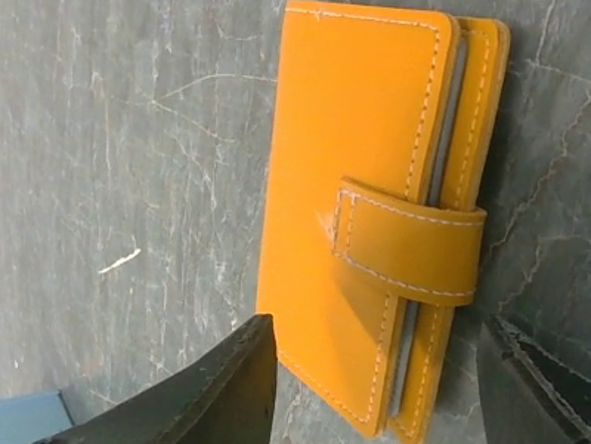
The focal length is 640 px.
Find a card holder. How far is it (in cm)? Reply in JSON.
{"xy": [389, 71], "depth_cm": 14.4}
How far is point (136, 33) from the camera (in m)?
0.29
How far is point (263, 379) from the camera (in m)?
0.13
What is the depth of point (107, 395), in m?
0.38
